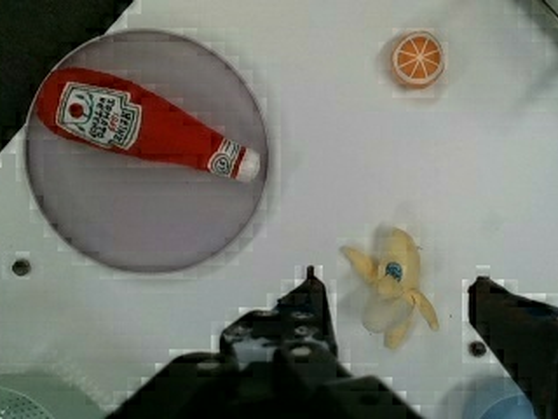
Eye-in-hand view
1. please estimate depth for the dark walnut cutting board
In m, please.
I can't spot any dark walnut cutting board.
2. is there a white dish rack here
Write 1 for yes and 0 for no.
0
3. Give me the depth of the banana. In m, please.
0.557 m
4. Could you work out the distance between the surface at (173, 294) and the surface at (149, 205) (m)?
0.095 m
